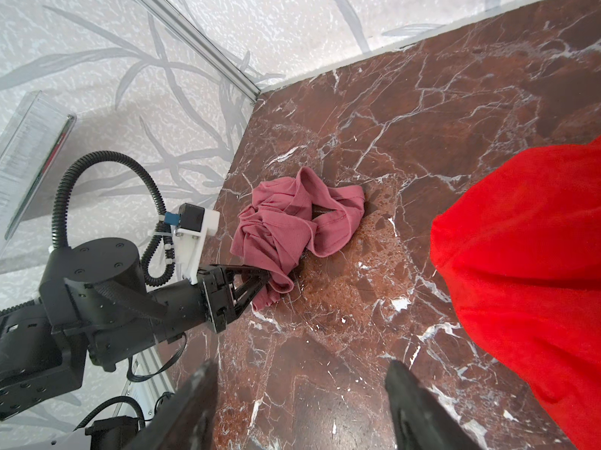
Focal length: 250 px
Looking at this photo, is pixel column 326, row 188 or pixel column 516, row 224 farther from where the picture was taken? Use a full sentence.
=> Out of pixel column 326, row 188 and pixel column 516, row 224, the one further from the camera is pixel column 326, row 188.
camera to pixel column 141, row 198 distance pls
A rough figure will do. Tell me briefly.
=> The depth at pixel column 141, row 198 is 65 centimetres.
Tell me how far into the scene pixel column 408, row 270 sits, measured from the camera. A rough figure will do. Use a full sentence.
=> In this image, the depth of pixel column 408, row 270 is roughly 30 centimetres.
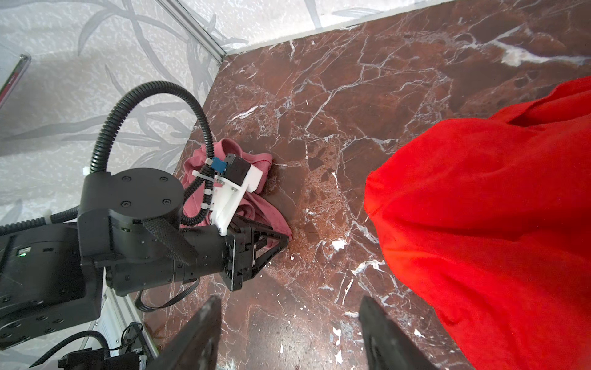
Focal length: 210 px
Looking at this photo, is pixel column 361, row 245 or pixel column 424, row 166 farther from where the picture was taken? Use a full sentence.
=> Out of pixel column 361, row 245 and pixel column 424, row 166, the one further from the camera is pixel column 361, row 245.
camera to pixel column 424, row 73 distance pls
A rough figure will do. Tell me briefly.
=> The depth at pixel column 424, row 73 is 29 centimetres.
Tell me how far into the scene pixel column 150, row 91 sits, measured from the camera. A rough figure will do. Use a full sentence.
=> In this image, the depth of pixel column 150, row 91 is roughly 18 centimetres.
